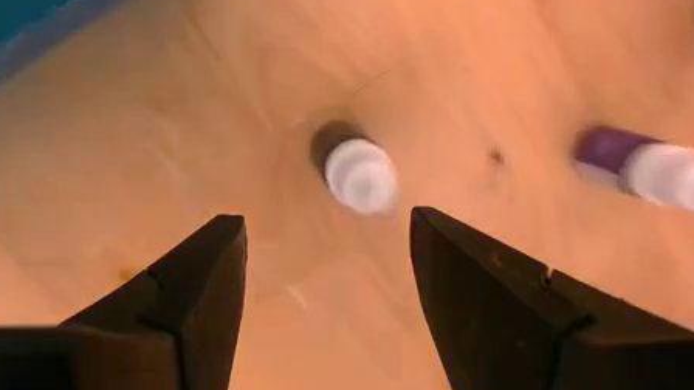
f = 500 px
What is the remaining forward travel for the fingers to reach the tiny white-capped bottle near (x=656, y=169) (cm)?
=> Still 3.2cm.
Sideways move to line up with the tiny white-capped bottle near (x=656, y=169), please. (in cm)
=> That's 9.5cm right.
